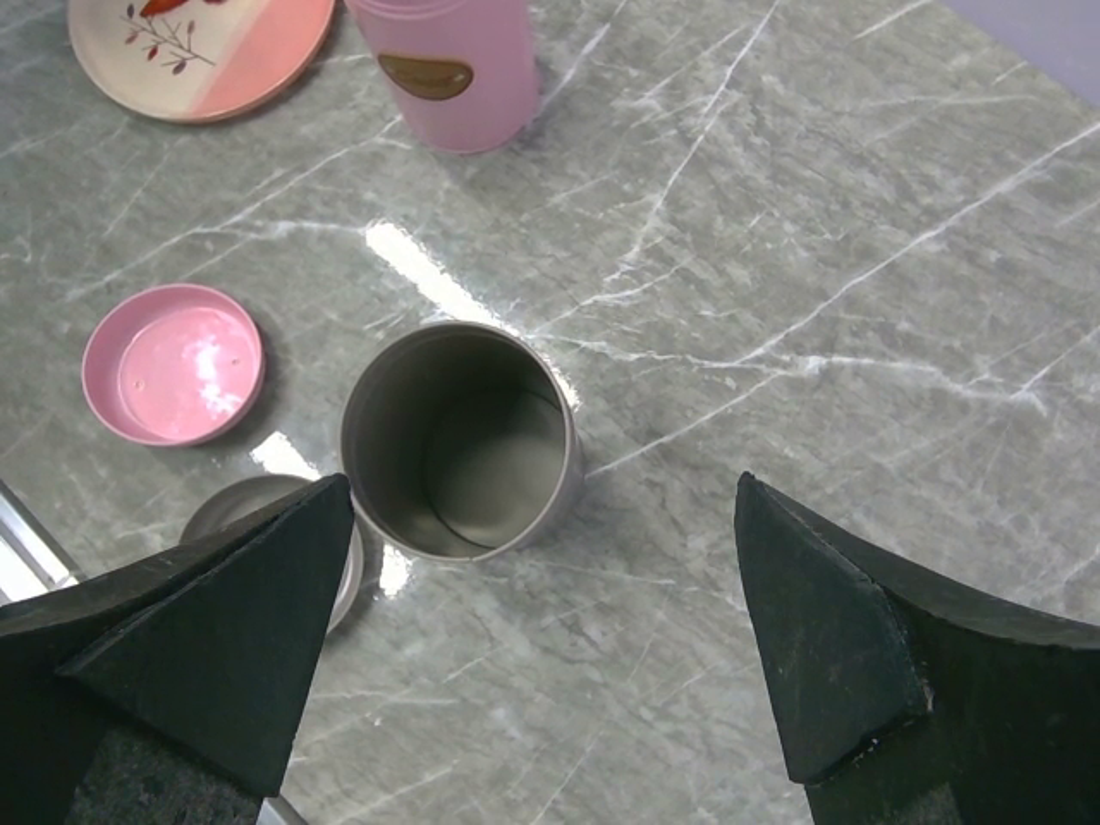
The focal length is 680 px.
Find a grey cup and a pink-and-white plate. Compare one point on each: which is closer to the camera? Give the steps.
Grey cup: at (459, 446), depth ≈ 44.8 cm
Pink-and-white plate: at (184, 61), depth ≈ 50.6 cm
Comparison: 44.8 < 50.6
Answer: grey cup
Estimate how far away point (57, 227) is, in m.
0.498
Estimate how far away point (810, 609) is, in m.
0.102
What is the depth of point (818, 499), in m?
0.431
